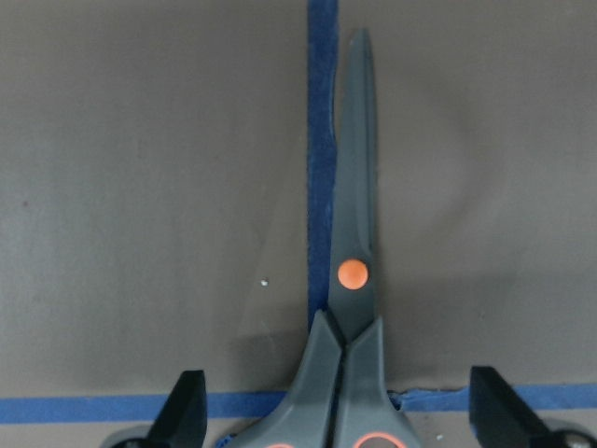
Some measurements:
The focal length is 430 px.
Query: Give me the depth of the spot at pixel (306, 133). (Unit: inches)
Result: 5.8 inches
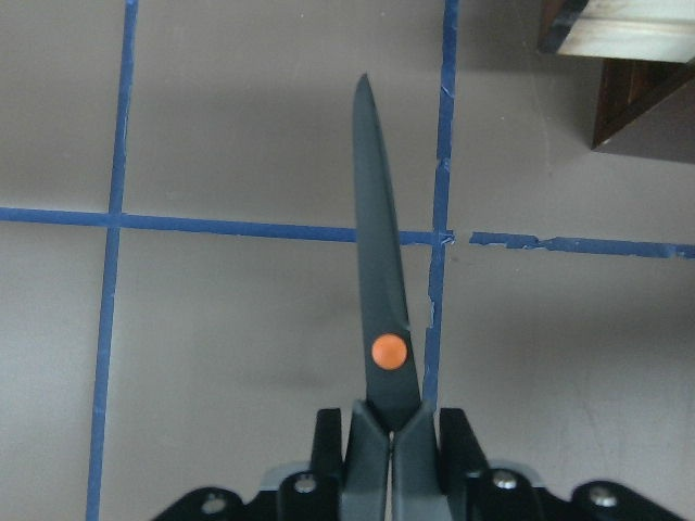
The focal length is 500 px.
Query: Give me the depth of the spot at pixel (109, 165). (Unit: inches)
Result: 14.8 inches
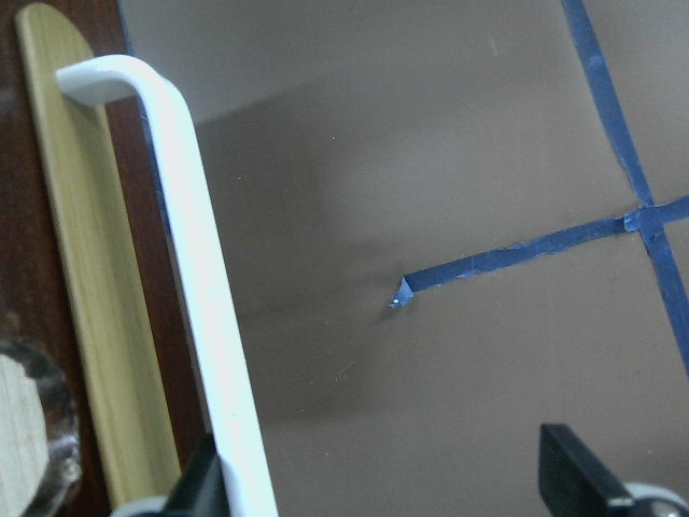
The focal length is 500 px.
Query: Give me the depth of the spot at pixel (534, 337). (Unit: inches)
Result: 9.6 inches
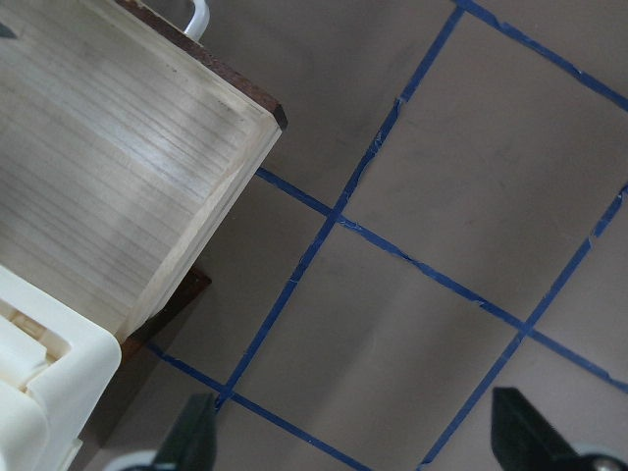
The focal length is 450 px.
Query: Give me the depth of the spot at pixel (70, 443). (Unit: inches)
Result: 11.4 inches
